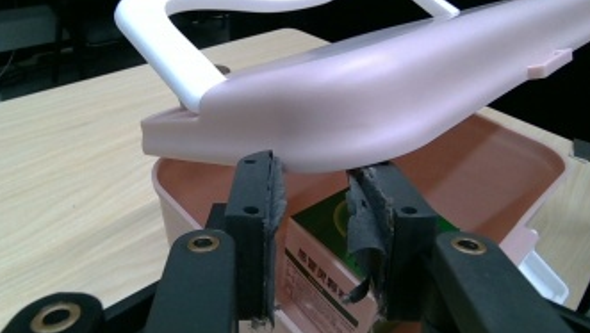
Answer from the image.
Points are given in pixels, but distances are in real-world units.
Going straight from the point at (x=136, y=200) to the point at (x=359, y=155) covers 0.311 metres.
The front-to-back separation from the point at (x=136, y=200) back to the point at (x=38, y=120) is 0.089 metres.
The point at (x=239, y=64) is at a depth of 0.618 metres.
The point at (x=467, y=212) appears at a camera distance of 0.316 metres.
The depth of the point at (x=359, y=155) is 0.096 metres.
